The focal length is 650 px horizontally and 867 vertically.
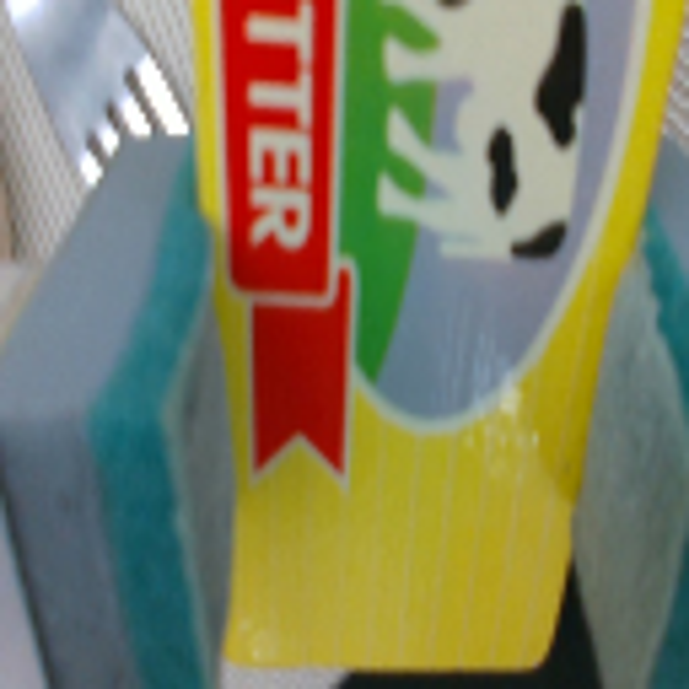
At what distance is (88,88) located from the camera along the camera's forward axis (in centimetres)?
13.4

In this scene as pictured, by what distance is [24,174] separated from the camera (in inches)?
5.53

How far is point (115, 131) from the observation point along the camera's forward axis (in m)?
0.135

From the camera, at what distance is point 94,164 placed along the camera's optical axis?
0.137 metres

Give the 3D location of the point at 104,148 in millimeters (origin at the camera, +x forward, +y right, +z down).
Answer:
(136, -49, -31)

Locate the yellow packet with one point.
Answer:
[433,406]

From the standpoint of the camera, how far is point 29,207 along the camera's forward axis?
14.2 cm

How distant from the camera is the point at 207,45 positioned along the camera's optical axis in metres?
0.060

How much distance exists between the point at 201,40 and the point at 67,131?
3.52 inches

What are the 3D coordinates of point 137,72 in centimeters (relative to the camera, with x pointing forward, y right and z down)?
(13.3, -4.1, -4.2)

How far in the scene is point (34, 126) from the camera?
0.452 ft

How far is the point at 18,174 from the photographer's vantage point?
0.461ft
